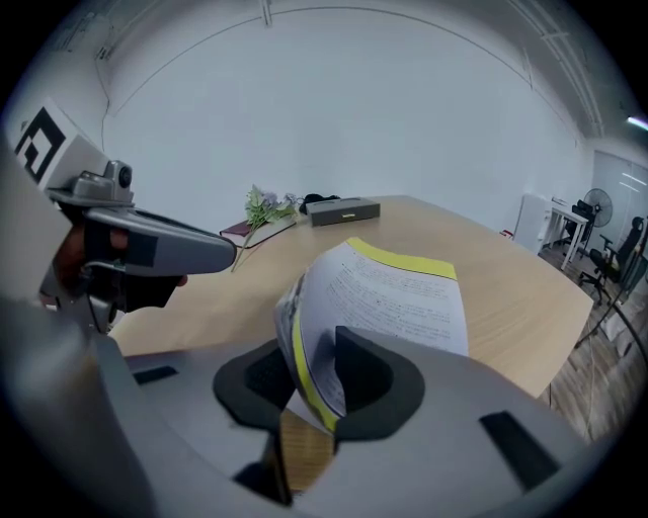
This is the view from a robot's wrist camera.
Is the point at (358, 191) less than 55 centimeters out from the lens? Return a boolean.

False

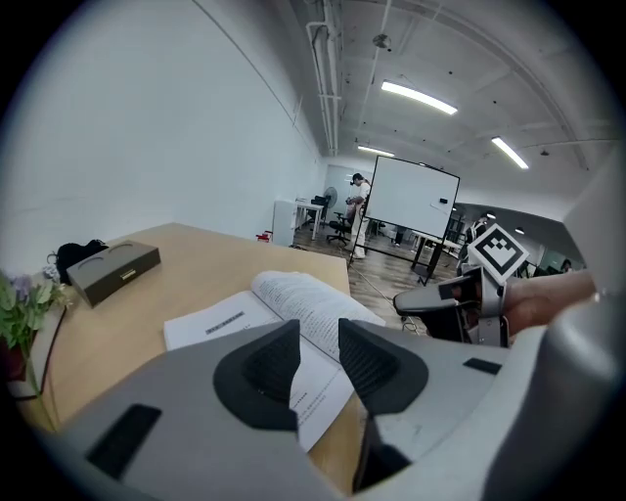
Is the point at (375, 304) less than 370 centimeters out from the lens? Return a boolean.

True

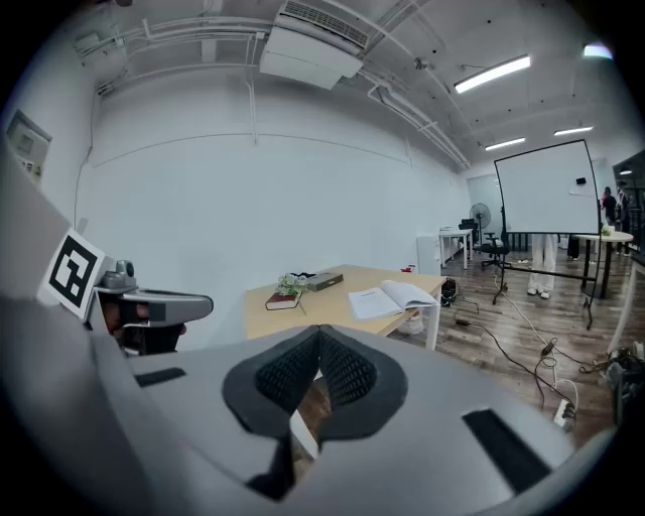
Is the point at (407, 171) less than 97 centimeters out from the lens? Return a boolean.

False

